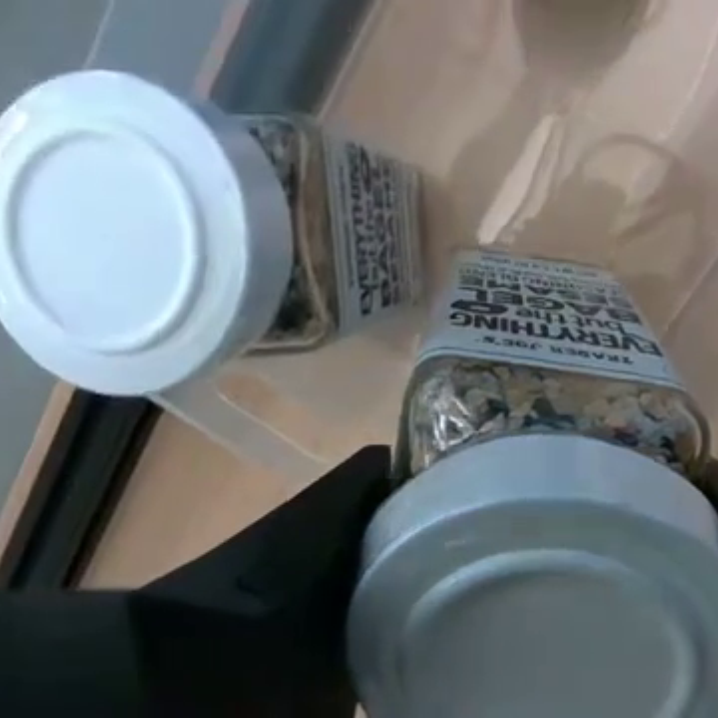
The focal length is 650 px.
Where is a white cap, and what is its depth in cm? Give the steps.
Location: (130, 218)
Opposite edges: (60, 378), (187, 104)
Apparent span = sqrt((187 - 60)^2 + (378 - 104)^2) = 302 px
True span: about 4.0 cm
Depth = focal length * true span / apparent span = 650 * 4.0 / 302 = 8.6 cm
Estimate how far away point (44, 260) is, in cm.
8.3
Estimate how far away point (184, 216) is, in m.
0.079
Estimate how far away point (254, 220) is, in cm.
8.1
